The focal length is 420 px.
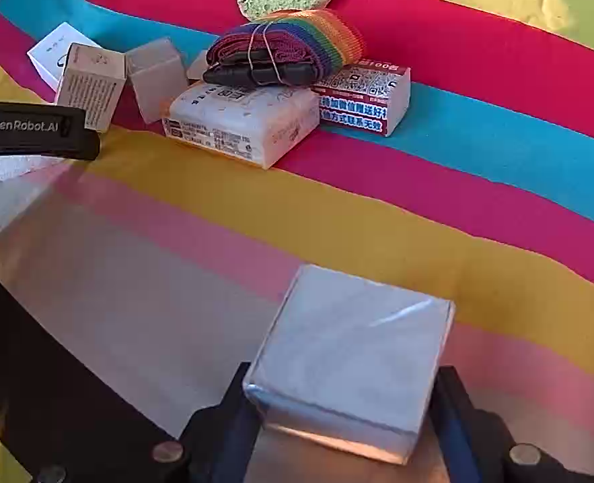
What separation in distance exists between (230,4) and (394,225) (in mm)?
238

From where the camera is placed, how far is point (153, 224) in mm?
182

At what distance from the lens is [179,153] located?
0.721ft

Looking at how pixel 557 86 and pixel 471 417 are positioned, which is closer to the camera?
pixel 471 417

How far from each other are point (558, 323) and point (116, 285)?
0.17 m

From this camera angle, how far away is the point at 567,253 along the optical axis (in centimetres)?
15.1

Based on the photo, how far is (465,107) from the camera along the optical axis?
0.22 m

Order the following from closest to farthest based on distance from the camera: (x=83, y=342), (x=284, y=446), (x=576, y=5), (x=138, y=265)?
(x=284, y=446) < (x=83, y=342) < (x=138, y=265) < (x=576, y=5)

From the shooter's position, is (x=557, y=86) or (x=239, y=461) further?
(x=557, y=86)

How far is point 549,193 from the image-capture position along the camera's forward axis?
0.18 meters

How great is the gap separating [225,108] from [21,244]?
0.13 meters

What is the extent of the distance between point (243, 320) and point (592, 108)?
23.3 centimetres

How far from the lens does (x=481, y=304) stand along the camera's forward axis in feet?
0.45

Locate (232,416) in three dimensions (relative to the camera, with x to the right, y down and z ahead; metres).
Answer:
(-0.016, 0.040, 0.088)

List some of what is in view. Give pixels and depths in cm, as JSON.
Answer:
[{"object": "wrapped square packet", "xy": [353, 361], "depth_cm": 9.5}]

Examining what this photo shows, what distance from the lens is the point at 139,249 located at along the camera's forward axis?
17.1cm

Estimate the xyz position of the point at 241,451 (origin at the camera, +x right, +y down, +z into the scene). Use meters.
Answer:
(-0.014, 0.049, 0.088)

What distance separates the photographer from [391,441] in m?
0.09
